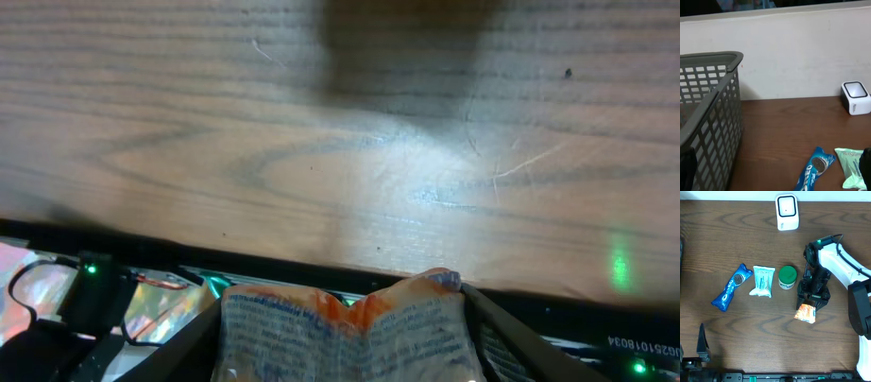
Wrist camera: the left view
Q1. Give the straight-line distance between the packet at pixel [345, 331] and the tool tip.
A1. 0.013 m in a straight line.

